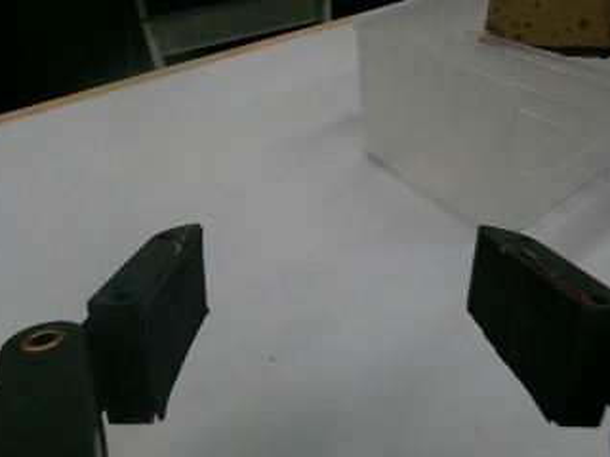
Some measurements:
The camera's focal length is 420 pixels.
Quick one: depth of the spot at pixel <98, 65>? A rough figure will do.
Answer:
Roughly 151 centimetres.
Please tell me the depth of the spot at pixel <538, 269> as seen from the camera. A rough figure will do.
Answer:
8 centimetres.
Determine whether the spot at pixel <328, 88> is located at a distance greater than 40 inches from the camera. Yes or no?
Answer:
No
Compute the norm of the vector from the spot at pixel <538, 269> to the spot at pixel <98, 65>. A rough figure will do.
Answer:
roughly 175 centimetres
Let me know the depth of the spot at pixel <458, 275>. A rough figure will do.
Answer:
That's 23 centimetres.
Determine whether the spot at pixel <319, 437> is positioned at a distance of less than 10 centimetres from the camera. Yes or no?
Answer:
No
